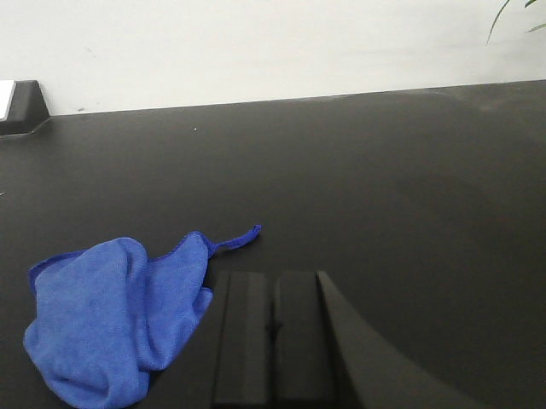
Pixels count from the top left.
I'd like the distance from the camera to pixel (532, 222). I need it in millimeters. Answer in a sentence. The distance from the camera to pixel (532, 222) is 428 millimeters.
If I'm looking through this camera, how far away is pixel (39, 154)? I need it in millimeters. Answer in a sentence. Pixel (39, 154) appears at a camera distance of 649 millimeters.
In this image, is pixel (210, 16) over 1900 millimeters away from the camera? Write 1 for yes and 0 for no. 0
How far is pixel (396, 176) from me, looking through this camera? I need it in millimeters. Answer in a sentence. From the viewpoint of this photo, pixel (396, 176) is 529 millimeters away.
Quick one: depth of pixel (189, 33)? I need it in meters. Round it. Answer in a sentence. Measured from the camera, pixel (189, 33) is 0.76 meters away.
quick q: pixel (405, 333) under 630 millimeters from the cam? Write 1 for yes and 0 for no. 1
